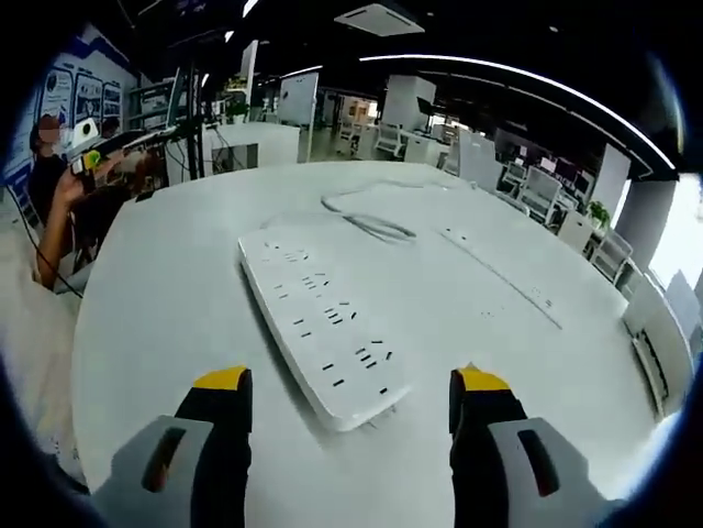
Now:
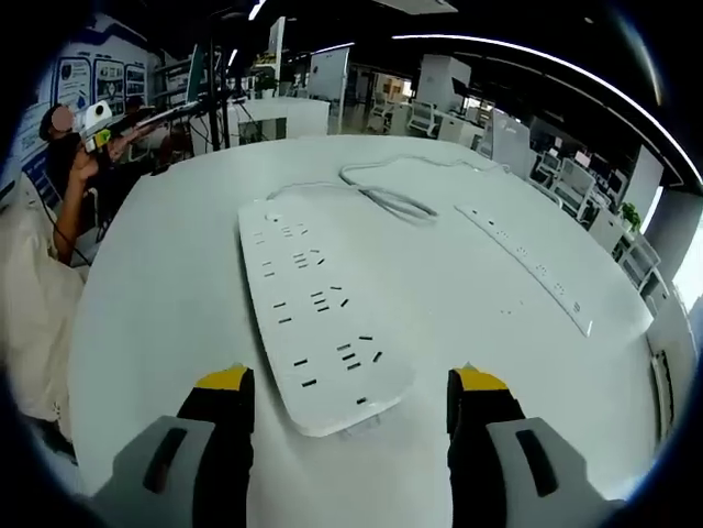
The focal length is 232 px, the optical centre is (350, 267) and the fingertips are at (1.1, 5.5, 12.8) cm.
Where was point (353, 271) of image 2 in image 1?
[355, 288]
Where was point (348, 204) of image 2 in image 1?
[335, 229]
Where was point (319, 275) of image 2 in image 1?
[327, 294]
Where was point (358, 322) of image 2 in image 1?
[368, 330]
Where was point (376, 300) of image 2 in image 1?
[379, 311]
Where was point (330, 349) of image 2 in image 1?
[349, 354]
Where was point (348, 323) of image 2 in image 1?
[360, 332]
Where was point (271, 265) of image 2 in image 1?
[283, 288]
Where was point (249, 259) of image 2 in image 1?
[261, 283]
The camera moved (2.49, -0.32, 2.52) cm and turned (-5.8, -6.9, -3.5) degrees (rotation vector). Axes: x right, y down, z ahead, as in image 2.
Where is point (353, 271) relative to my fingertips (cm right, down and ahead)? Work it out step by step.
Same point in image 1: (355, 288)
Lens distortion: small
With the camera's turn undone = (355, 288) rotated by (5.8, 6.9, 3.5) degrees = (383, 266)
Parallax in x = 383 - 353 = 30 px
Pixels from centre = 383 - 350 = 33 px
Depth = (focal length * move right - pixels from centre * move ahead) / parallax = (232 * 2.49 - 33 * 2.52) / 30 = (577.68 - 83.16) / 30 = 494.52 / 30 = 16.5 cm
Right of the camera = (x - centre x) * depth / focal length = (353 - 350) * 16.5 / 232 = 0.2 cm
Down from the camera = (y - centre y) * depth / focal length = (271 - 267) * 16.5 / 232 = 0.3 cm
From the fingertips = (right, down, depth) - fingertips = (0.2, 0.3, 16.5) - (1.1, 5.5, 12.8) = (-0.9, -5.2, 3.7) cm
If I closed now, would that point be between the fingertips? no
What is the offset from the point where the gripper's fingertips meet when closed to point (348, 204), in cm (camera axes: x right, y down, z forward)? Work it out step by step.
Same point in image 1: (335, 229)
Lens distortion: small
With the camera's turn undone = (335, 229) rotated by (5.8, 6.9, 3.5) degrees = (366, 204)
Parallax in x = 366 - 348 = 18 px
Pixels from centre = 366 - 350 = 16 px
Depth = (focal length * move right - pixels from centre * move ahead) / parallax = (232 * 2.49 - 16 * 2.52) / 18 = (577.68 - 40.32) / 18 = 537.36 / 18 = 29.9 cm
Right of the camera ~ -0.3 cm
Down from the camera ~ -8.4 cm
From the fingertips = (right, down, depth) - fingertips = (-0.3, -8.4, 29.9) - (1.1, 5.5, 12.8) = (-1.4, -13.9, 17.1) cm
If I closed now, would that point be between the fingertips? no
